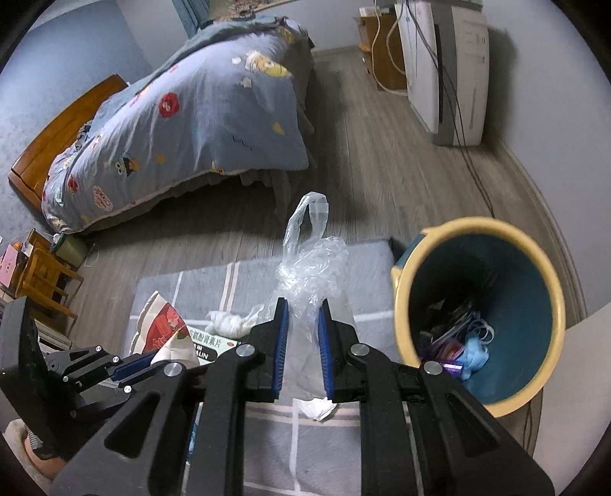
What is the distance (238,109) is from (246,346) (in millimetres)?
544

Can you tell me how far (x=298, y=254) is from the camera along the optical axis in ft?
0.47

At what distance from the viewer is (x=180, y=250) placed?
807mm

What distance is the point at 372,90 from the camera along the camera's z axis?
1147 mm

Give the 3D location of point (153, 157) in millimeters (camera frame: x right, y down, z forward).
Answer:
(-480, -298, 604)

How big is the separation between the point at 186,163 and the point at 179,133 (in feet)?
0.32

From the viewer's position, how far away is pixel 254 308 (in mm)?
330

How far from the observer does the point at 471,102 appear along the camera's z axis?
0.54 m

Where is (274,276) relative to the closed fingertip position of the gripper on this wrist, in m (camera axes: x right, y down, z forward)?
(-0.043, 0.004, 0.221)

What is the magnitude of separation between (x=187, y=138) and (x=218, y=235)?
353 mm

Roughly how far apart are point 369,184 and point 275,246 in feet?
1.17

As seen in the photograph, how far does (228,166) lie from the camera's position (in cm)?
55.5

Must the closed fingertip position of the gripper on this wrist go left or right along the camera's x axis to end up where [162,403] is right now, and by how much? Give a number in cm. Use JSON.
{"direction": "left", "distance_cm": 4.3}

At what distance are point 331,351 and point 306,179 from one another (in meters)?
0.78

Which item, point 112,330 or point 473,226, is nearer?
point 473,226

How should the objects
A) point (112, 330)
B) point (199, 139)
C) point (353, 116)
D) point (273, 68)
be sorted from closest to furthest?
point (273, 68), point (199, 139), point (112, 330), point (353, 116)

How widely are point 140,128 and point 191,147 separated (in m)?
0.22

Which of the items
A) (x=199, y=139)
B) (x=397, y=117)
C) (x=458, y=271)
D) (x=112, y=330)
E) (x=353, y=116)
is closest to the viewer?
(x=458, y=271)

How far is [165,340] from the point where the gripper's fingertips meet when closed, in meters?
0.15

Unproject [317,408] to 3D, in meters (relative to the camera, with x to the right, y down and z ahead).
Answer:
(0.017, 0.181, 0.224)

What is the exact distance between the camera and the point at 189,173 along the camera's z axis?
63.3 cm

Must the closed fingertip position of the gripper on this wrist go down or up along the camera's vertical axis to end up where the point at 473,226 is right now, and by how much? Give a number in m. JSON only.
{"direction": "up", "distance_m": 0.070}

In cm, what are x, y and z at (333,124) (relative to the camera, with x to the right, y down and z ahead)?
(14.6, -59.2, 98.8)

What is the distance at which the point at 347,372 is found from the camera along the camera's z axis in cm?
7.1

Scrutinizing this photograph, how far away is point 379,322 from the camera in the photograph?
0.27 meters

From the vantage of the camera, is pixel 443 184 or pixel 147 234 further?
pixel 147 234

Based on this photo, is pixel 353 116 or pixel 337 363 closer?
pixel 337 363
